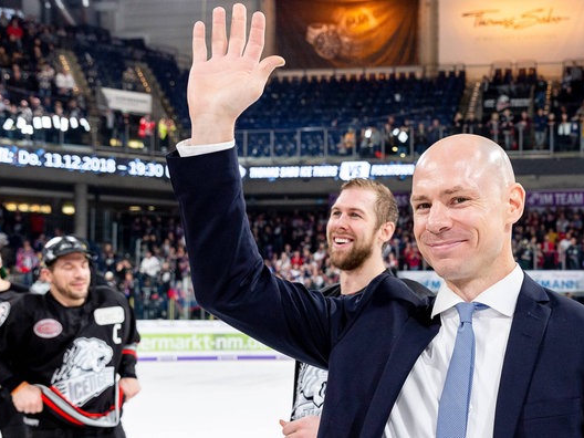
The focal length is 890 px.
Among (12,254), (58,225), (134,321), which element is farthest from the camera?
(58,225)

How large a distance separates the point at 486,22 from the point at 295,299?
2841 centimetres

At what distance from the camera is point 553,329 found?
157 centimetres

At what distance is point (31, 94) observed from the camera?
20379mm

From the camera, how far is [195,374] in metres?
11.9

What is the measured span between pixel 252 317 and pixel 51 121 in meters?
18.0

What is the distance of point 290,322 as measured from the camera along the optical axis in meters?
1.79

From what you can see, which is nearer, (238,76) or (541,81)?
(238,76)

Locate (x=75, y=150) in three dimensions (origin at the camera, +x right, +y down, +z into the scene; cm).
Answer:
(-473, -149, 1973)

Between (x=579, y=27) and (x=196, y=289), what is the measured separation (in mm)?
28509

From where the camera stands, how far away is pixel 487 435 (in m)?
1.56

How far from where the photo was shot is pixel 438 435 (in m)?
1.57

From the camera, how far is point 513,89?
25658 millimetres

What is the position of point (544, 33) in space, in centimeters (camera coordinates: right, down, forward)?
(805, -590, 2826)

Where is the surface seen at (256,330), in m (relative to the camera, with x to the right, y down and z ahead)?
(-0.07, 0.22, 1.78)

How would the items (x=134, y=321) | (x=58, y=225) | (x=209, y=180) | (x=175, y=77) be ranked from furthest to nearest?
1. (x=175, y=77)
2. (x=58, y=225)
3. (x=134, y=321)
4. (x=209, y=180)

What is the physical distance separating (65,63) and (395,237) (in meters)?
11.2

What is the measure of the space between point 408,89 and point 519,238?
799 cm

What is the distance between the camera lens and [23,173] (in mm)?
22404

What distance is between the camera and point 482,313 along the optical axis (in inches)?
65.3

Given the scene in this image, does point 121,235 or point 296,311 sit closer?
point 296,311

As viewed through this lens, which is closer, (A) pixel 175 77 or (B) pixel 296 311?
(B) pixel 296 311

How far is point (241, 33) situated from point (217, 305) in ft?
1.74
